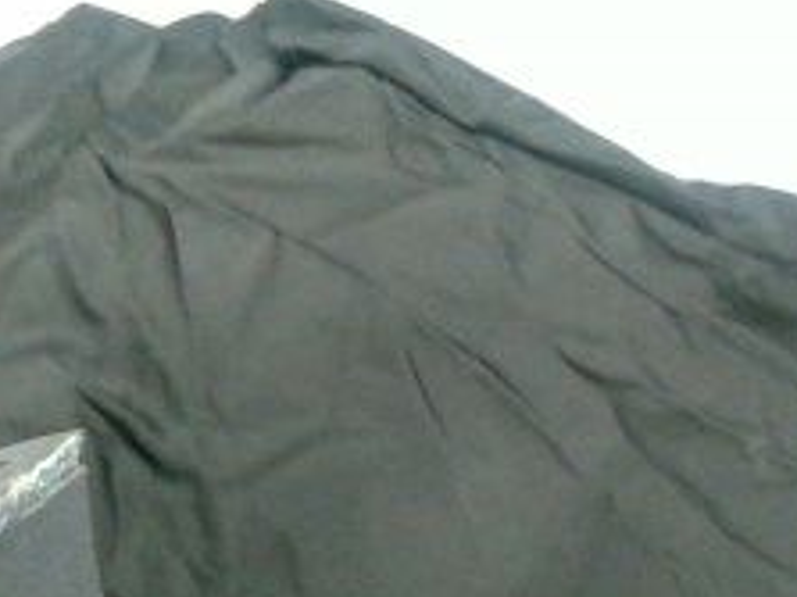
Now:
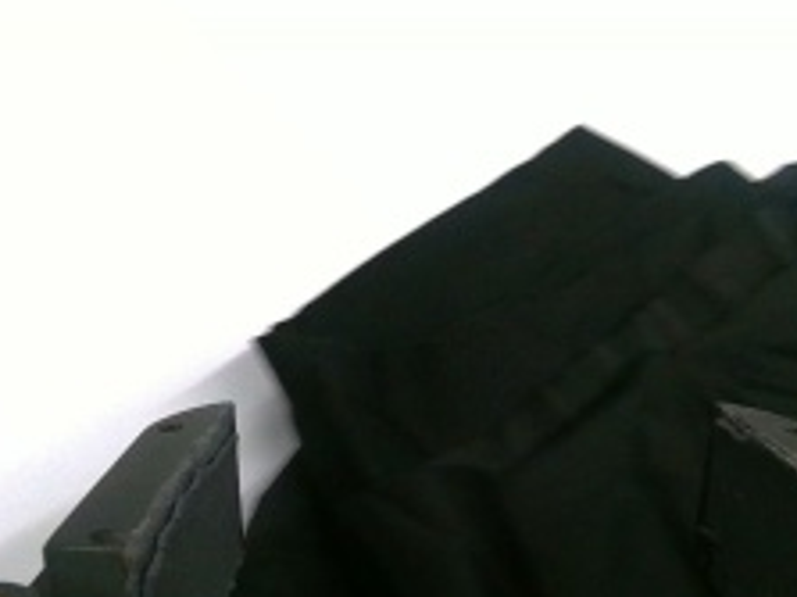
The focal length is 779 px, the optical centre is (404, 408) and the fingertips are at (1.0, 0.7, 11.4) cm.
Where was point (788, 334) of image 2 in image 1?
[229, 124]
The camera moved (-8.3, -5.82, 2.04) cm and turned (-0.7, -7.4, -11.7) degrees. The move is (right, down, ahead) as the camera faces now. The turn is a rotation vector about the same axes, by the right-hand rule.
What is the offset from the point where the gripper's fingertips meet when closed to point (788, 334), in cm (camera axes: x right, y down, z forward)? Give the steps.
In image 1: (229, 124)
Lens distortion: small
Without the rotation = (229, 124) rotated by (0.7, 7.4, 11.7) degrees = (392, 99)
Parallax in x = 392 − 788 = -396 px
Pixels from centre = 392 − 404 = -12 px
Depth = (focal length × move right − pixels from centre × move ahead) ÷ parallax = (779 × (-8.3) − (-12) × 2.04) ÷ (-396) = (-6465.7 − (-24.48)) ÷ (-396) = -6441.22 ÷ (-396) = 16.3 cm
Right of the camera = (x − centre x) × depth ÷ focal length = (788 − 404) × 16.3 ÷ 779 = 8.0 cm
Down from the camera = (y − centre y) × depth ÷ focal length = (334 − 408) × 16.3 ÷ 779 = -1.5 cm
From the fingertips = (right, down, depth) − fingertips = (8.0, -1.5, 16.3) − (1.0, 0.7, 11.4) = (7.0, -2.2, 4.9) cm
Between the fingers? no
